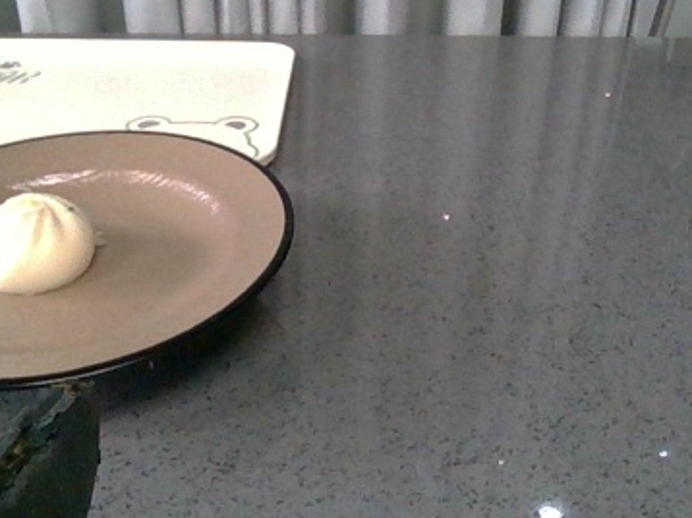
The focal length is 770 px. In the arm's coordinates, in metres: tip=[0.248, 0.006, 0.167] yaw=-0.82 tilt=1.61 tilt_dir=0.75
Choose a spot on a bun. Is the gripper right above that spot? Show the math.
Bun: pixel (35, 244)
Where the gripper would land: below the picture
Error right in the picture ≈ -0.150 m
Error up in the picture ≈ 0.236 m
Picture right, in the arm's axes = (cos(yaw), sin(yaw)) = (cos(-0.82), sin(-0.82)) = (0.682, -0.731)
Picture up, in the arm's axes = (-sin(yaw), cos(yaw)) = (0.731, 0.682)
Move = error right × picture right + error up × picture up = -0.150 × (0.682, -0.731) + 0.236 × (0.731, 0.682) = (0.070, 0.271) m
New position = tip + move = (0.248, 0.006) + (0.070, 0.271) = (0.318, 0.277) m
Length of the move = √(0.070² + 0.271²) = 0.280 m
Lined up (within 0.02 m)? 0.280 ≥ 0.02, so no
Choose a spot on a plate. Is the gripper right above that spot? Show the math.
Plate: pixel (178, 244)
Where the gripper would land: below the picture
Error right in the picture ≈ -0.093 m
Error up in the picture ≈ 0.278 m
Picture right, in the arm's axes = (cos(yaw), sin(yaw)) = (cos(-0.82), sin(-0.82)) = (0.682, -0.731)
Picture up, in the arm's axes = (-sin(yaw), cos(yaw)) = (0.731, 0.682)
Move = error right × picture right + error up × picture up = -0.093 × (0.682, -0.731) + 0.278 × (0.731, 0.682) = (0.140, 0.258) m
New position = tip + move = (0.248, 0.006) + (0.140, 0.258) = (0.388, 0.264) m
Length of the move = √(0.140² + 0.258²) = 0.294 m
Lined up (within 0.02 m)? 0.294 ≥ 0.02, so no
